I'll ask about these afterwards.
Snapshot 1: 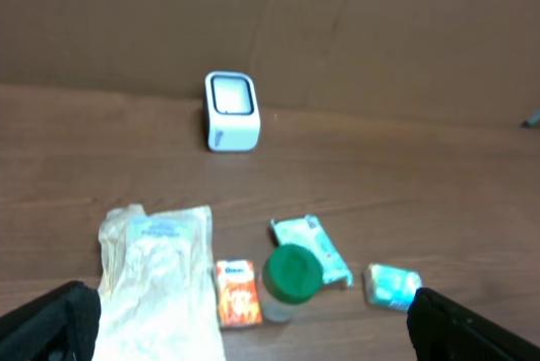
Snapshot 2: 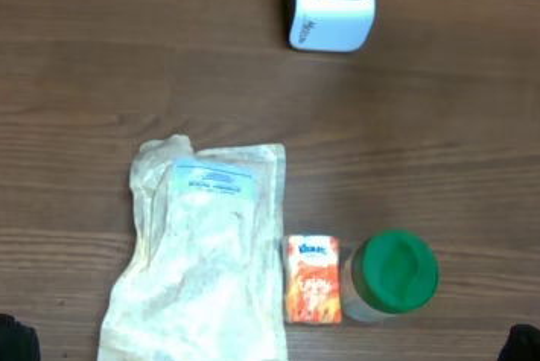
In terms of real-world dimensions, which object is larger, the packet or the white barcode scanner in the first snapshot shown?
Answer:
the white barcode scanner
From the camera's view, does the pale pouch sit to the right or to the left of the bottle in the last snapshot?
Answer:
left
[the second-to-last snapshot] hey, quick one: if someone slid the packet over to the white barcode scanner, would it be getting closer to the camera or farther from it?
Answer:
farther
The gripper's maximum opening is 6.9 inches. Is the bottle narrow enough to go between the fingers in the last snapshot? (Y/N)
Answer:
Y
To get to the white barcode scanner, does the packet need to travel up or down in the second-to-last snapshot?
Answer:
up
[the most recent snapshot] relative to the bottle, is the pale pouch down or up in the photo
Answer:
down
